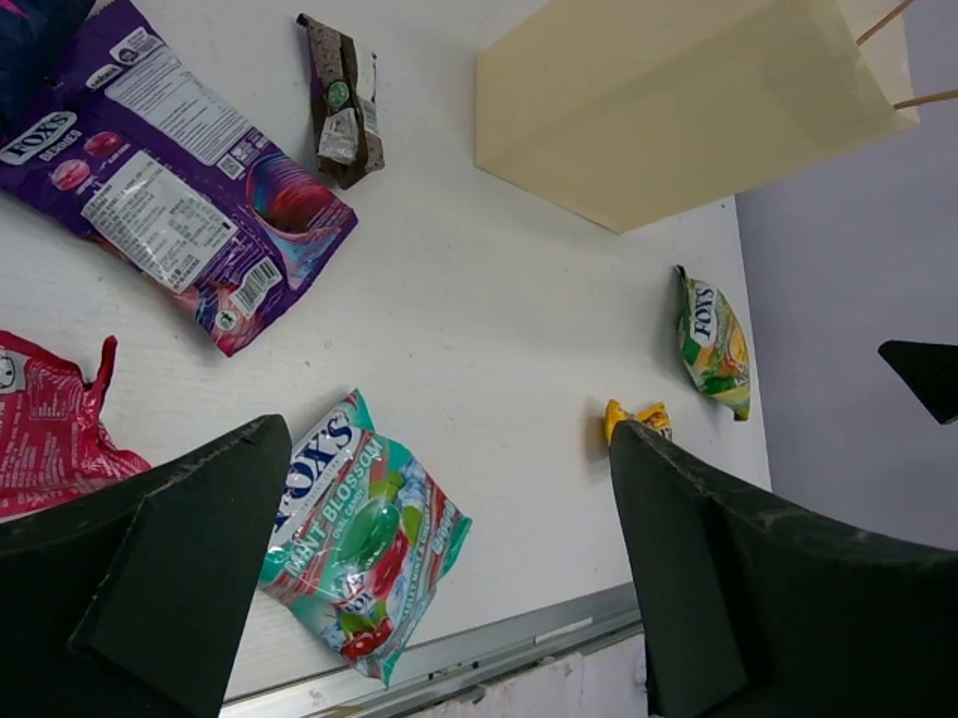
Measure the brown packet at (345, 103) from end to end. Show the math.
Real size: about 10.9 cm
Endpoints: (335, 30), (356, 182)
Size in the image = sqrt((356 - 335)^2 + (182 - 30)^2) = 153 px
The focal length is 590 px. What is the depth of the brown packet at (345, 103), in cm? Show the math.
Depth = focal length * real size / size in the image = 590 * 10.9 / 153 = 42.0 cm
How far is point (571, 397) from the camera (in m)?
0.540
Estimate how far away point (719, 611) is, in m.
0.084
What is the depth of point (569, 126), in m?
0.443
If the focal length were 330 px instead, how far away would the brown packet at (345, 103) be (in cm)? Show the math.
Depth = focal length * real size / size in the image = 330 * 10.9 / 153 = 23.5 cm
